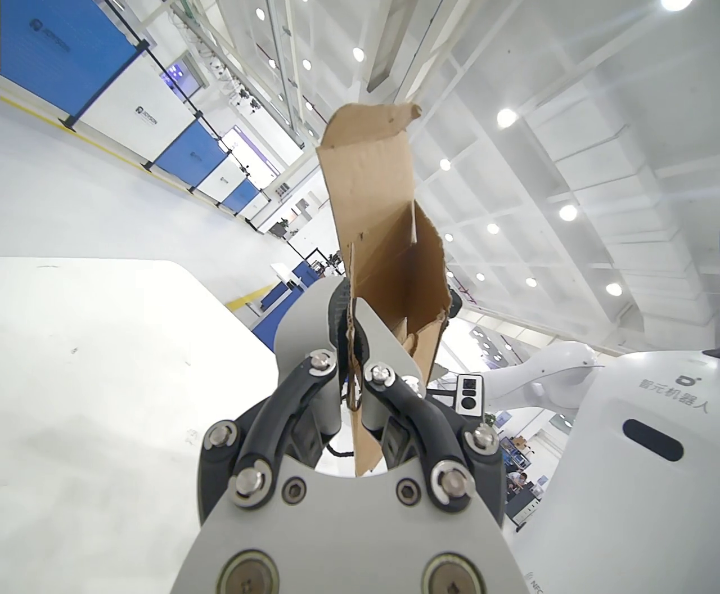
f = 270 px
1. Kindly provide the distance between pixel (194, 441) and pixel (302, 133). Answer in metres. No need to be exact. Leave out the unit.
7.4
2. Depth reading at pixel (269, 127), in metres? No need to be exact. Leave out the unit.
6.0
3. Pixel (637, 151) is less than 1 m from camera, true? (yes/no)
no
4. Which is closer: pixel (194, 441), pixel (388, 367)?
pixel (388, 367)
